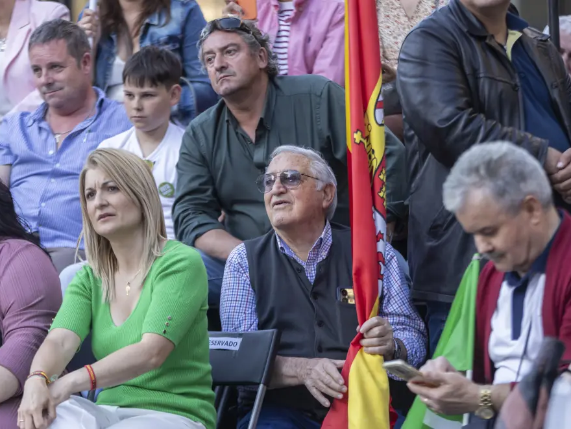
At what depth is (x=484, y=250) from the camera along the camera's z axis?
6435 mm

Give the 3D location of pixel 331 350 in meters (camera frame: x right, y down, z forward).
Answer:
(0.19, 0.55, 8.61)

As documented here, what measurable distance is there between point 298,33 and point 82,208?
3.25m

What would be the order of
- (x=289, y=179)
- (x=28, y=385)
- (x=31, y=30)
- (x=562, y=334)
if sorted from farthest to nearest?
(x=31, y=30) > (x=289, y=179) > (x=28, y=385) > (x=562, y=334)

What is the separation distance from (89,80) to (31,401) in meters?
4.74

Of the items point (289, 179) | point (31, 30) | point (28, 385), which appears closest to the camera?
point (28, 385)

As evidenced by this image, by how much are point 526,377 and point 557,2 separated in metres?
6.20

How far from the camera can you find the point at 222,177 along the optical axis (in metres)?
10.4

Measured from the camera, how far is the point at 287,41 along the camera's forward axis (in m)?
11.7

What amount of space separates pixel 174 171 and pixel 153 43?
1191mm

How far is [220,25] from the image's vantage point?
34.6ft

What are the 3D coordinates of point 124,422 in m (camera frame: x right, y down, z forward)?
(-0.58, 0.74, 7.57)

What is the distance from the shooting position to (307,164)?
29.9ft

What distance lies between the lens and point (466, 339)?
695cm

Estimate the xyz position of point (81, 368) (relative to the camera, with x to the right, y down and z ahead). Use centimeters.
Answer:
(-76, 57, 787)

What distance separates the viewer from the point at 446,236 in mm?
8349

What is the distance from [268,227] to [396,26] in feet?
7.14

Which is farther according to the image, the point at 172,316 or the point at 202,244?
the point at 202,244

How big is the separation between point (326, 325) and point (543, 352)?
3.41 metres

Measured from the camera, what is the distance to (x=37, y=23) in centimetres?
1320

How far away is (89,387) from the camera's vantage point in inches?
300

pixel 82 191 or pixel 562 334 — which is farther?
pixel 82 191
